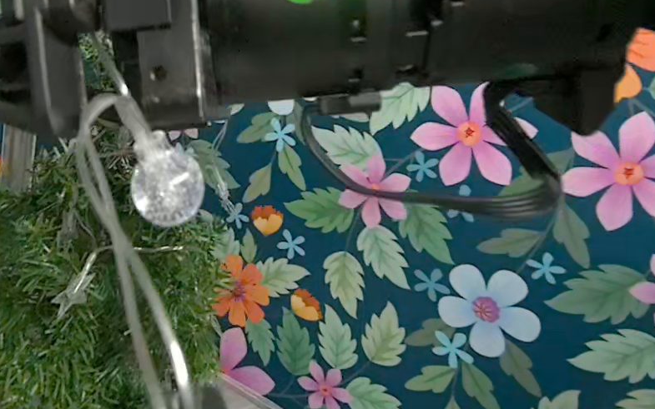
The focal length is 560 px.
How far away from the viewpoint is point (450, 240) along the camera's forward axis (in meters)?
0.612

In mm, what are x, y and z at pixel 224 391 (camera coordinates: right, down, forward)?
(-125, 199, 679)

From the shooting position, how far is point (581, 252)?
1.901 feet

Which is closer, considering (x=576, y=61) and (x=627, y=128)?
(x=576, y=61)

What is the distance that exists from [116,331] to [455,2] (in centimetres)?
31.3

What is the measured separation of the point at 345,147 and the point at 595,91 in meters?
0.462

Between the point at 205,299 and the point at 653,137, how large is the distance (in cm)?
39.3

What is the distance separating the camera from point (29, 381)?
13.21 inches

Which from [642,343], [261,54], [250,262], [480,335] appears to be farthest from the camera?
[250,262]

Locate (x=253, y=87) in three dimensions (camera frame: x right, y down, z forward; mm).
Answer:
(-20, -28, 141)

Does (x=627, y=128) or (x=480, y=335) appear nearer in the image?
(x=627, y=128)

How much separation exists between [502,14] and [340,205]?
0.504 metres

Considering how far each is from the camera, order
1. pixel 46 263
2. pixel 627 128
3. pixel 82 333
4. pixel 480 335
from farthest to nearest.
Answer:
pixel 480 335, pixel 627 128, pixel 82 333, pixel 46 263

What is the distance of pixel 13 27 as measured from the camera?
10.6 centimetres

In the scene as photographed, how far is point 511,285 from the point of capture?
60.9 centimetres

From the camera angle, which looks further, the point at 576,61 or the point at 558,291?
the point at 558,291

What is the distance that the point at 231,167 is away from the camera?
66.3cm

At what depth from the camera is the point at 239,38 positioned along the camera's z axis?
132mm

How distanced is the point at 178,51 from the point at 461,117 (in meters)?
0.477

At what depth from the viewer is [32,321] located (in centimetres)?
35.1

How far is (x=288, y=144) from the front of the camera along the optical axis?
0.632 m

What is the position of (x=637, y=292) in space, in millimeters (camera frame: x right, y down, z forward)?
(256, 63, 576)

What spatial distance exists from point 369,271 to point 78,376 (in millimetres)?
360
